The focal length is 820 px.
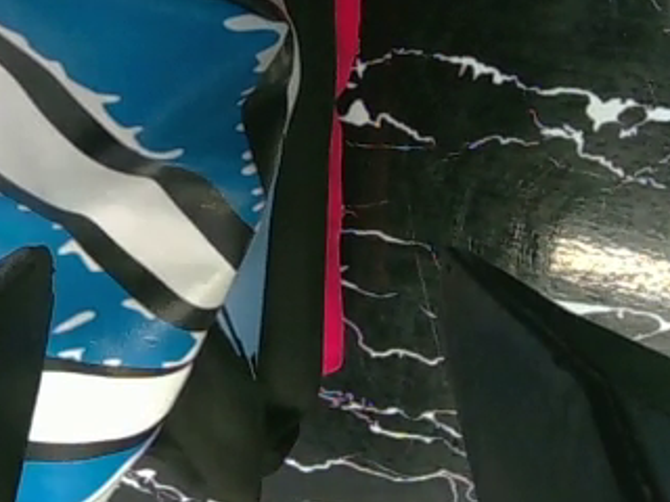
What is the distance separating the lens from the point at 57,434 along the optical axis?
181 mm

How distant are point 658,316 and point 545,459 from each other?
0.171 metres

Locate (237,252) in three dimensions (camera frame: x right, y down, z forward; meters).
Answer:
(-0.019, 0.000, 0.162)

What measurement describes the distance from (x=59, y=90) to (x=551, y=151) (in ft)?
0.489

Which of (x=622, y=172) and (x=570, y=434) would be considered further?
(x=622, y=172)

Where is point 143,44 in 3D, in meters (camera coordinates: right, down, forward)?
(-0.035, -0.037, 0.144)

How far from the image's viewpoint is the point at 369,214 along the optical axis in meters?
0.269

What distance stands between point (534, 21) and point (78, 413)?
0.155 metres

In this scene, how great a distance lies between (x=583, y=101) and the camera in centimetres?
23.3

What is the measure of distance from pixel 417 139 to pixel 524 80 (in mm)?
36

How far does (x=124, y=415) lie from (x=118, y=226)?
4.6 cm

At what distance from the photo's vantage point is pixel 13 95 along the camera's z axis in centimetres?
14.6

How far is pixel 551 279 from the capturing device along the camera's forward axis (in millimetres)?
262

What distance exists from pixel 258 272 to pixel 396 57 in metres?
0.084

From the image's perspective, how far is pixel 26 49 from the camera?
0.141 metres

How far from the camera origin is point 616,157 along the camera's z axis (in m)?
0.238

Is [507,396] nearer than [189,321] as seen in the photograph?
Yes

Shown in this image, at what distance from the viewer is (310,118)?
0.637ft

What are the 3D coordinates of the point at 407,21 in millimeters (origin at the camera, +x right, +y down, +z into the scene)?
(21, -66, 235)

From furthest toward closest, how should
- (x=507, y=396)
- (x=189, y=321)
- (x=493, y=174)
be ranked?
(x=493, y=174), (x=189, y=321), (x=507, y=396)

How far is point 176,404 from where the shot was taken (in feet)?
0.661

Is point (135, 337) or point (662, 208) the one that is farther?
point (662, 208)

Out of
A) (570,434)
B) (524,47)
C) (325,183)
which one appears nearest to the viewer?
(570,434)
